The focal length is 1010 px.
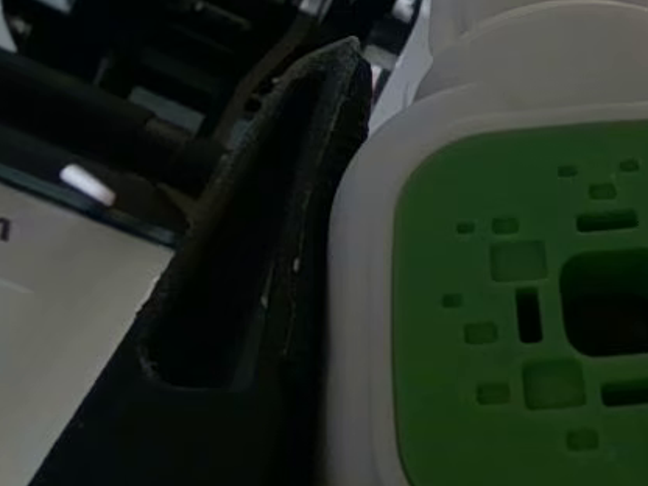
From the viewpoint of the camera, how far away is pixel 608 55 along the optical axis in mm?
95

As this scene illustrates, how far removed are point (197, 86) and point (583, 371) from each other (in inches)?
36.32

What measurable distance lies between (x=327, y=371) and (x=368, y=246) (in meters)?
0.011

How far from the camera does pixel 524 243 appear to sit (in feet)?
0.265

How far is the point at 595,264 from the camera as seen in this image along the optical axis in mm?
79

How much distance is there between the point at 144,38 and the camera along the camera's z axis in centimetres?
97.0

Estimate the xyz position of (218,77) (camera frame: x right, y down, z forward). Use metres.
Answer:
(-0.095, -0.158, 0.969)

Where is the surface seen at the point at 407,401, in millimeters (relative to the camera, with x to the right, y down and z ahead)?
(7, 12, 78)

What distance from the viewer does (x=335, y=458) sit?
0.081m

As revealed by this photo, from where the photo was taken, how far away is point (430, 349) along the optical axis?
79 mm

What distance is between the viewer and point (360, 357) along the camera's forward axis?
0.268 ft

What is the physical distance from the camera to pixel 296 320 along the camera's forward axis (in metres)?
0.087
